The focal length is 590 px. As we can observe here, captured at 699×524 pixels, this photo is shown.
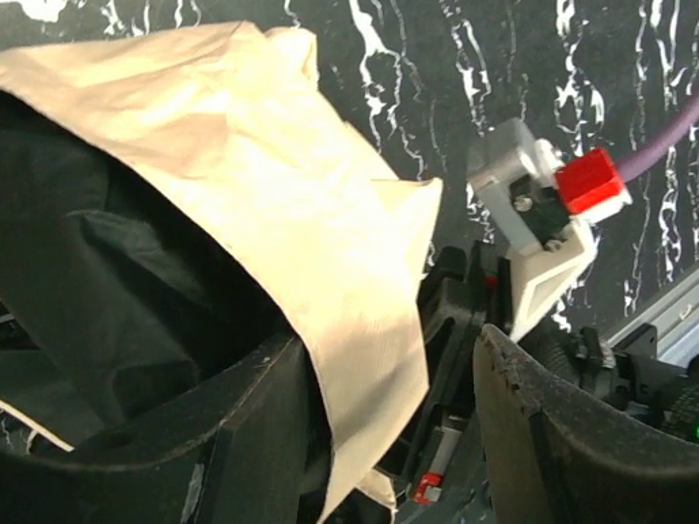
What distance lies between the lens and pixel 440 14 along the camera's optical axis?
300mm

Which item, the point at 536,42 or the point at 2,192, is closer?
the point at 2,192

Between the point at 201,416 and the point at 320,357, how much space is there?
0.155 feet

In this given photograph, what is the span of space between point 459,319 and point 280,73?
0.361ft

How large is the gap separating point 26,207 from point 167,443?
0.275 ft

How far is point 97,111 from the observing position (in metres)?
0.13

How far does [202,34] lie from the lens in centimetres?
17.3

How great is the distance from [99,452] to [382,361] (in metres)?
0.09

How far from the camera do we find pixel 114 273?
12.9 centimetres

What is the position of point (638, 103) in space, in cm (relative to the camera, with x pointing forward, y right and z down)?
(42.1, 21.7, -11.9)

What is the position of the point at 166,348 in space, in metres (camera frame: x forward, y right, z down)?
(0.132, -0.040, 0.019)

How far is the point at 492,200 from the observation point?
0.21m

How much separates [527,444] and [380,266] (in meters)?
0.07

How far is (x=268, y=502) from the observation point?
0.10 meters

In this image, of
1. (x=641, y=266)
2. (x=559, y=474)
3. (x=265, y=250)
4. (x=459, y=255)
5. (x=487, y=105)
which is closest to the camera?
(x=559, y=474)

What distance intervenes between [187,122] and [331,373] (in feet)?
0.22

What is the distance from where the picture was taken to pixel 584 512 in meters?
0.06

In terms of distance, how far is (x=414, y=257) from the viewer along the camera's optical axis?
0.534ft

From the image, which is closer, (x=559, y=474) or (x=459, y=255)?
(x=559, y=474)

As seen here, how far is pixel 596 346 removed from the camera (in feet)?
0.79

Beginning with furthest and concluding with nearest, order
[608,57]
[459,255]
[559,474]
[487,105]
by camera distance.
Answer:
[608,57] → [487,105] → [459,255] → [559,474]

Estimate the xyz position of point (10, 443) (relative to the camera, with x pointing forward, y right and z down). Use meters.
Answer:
(0.241, -0.132, 0.071)

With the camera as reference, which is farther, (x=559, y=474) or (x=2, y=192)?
(x=2, y=192)
